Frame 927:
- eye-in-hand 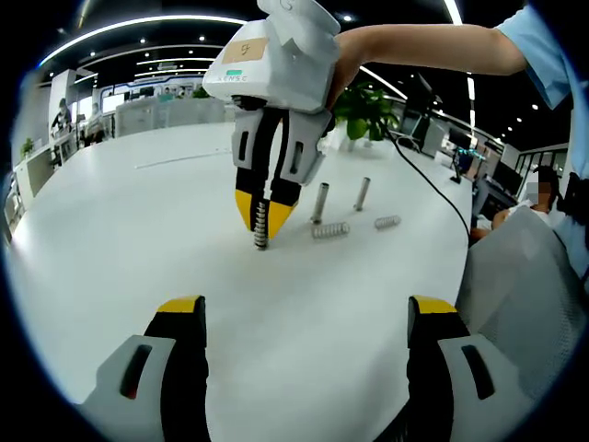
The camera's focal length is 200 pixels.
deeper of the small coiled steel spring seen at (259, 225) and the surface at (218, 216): The surface at (218, 216)
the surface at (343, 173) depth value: 19.0 in
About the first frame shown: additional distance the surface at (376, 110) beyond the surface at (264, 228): 16.0 in
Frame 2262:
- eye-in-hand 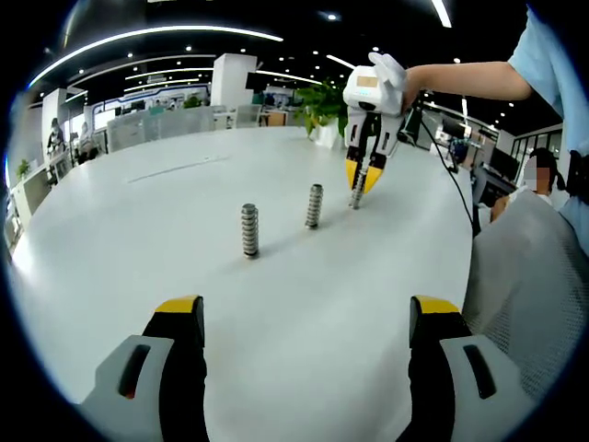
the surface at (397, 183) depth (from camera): 18.2 in
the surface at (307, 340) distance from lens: 4.8 in
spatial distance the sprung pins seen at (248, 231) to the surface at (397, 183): 16.8 in
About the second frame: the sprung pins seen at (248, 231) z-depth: 6.9 in
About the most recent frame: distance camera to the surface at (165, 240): 7.5 in
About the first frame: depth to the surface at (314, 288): 6.9 in
